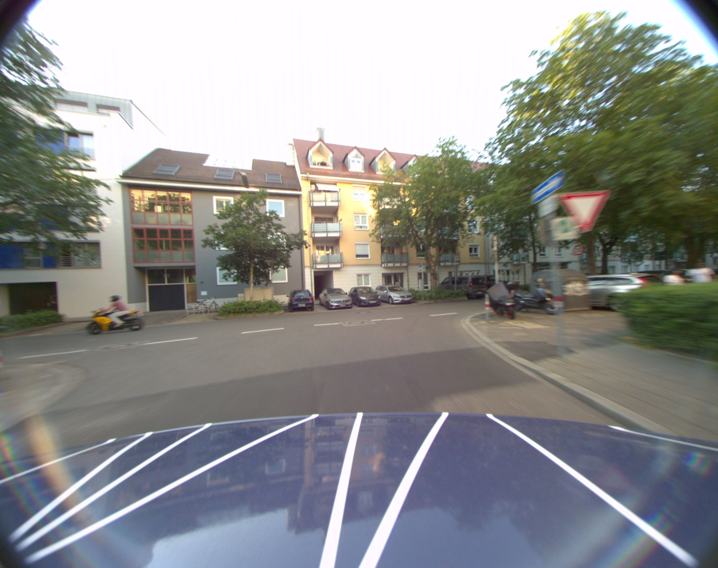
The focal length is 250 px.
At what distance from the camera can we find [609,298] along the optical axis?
10322 millimetres

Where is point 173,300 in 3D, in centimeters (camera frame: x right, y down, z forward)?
(-1584, 117, 2135)

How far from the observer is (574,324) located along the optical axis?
327 inches

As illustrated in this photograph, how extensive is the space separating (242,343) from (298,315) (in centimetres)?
788

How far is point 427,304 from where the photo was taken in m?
19.2

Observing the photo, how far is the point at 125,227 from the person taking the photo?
738 inches

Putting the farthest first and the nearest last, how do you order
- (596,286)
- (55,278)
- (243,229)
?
(55,278)
(243,229)
(596,286)

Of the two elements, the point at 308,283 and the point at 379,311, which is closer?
the point at 379,311

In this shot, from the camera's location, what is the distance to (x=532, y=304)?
10.3 meters

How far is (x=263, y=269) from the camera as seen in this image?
18482 mm

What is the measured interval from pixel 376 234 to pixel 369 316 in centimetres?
1424

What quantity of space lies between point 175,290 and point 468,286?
24710 millimetres

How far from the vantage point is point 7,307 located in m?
17.3

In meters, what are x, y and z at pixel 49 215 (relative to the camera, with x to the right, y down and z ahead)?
(-15.87, -3.62, 12.88)

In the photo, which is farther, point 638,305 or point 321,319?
point 321,319

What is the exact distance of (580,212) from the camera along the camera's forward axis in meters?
4.66

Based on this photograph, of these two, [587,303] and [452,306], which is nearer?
[587,303]

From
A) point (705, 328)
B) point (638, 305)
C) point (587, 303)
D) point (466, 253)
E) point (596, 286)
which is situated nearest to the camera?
point (705, 328)

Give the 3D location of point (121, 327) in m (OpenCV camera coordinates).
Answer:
(-10.66, 1.83, 11.24)

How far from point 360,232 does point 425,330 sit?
16.6 meters

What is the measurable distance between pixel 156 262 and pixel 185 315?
5.57 m

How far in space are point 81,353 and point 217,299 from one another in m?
12.9

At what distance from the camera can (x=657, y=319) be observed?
463cm
